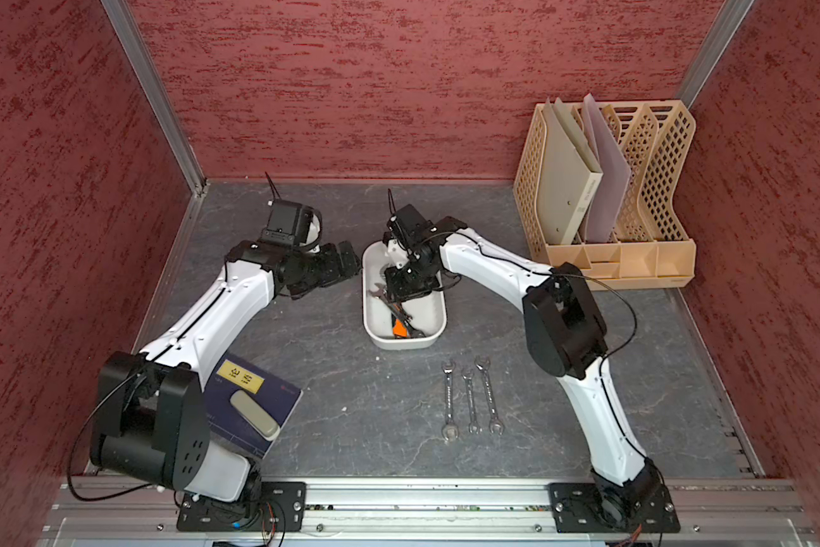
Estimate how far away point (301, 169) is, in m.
1.242
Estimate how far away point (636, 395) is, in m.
0.879
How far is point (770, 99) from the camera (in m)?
0.833
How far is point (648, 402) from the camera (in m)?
0.870
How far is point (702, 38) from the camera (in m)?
0.954
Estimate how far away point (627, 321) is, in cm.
98.0
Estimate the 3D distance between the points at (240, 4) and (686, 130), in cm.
97.0
